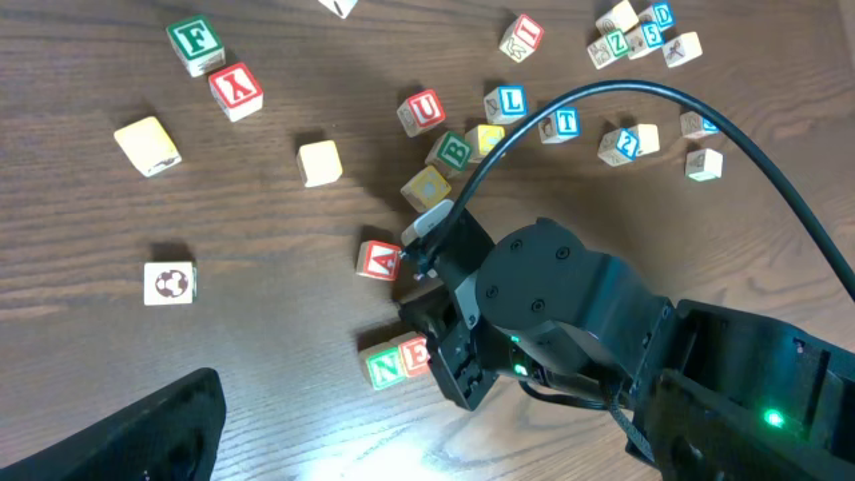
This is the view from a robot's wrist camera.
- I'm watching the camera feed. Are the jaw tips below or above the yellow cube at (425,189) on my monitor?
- Below
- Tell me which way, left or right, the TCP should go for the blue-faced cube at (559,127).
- Right
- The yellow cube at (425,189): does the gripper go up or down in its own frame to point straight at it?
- Down
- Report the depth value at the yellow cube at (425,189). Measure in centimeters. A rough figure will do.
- 40 cm
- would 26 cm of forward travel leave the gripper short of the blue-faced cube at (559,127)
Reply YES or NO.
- YES
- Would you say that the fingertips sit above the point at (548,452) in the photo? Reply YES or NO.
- YES
